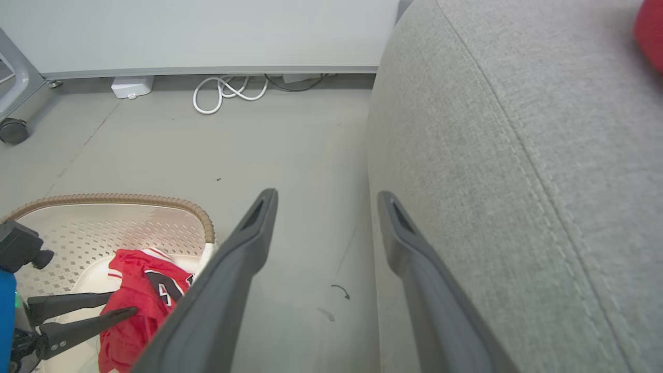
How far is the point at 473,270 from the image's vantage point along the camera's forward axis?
11.9 centimetres

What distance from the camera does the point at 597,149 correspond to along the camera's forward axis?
10.5 cm

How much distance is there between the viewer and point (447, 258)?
13.6 cm

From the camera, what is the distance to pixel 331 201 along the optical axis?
0.49 m

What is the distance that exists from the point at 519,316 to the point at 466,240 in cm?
4.0

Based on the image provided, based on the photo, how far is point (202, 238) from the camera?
0.32m

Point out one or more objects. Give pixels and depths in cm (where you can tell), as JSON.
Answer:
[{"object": "white box", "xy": [132, 85], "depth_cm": 65.3}, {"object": "seat", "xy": [518, 156], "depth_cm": 12.1}, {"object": "coiled white cable", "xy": [228, 93]}, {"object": "caster", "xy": [13, 131]}]

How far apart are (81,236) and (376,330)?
44.5 centimetres

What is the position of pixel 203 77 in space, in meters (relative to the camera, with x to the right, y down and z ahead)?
(-0.361, -0.305, 0.721)

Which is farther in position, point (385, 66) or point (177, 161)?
point (177, 161)

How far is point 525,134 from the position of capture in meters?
0.12

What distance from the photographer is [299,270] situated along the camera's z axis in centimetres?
40.8

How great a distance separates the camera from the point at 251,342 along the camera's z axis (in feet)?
1.14

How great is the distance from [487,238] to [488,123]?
2.58 inches

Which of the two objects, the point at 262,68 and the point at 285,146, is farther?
the point at 262,68

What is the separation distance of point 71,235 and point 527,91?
1.738ft

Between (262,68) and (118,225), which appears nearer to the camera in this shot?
(118,225)

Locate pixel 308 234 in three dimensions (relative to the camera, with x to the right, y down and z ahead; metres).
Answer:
(-0.037, 0.089, 0.445)
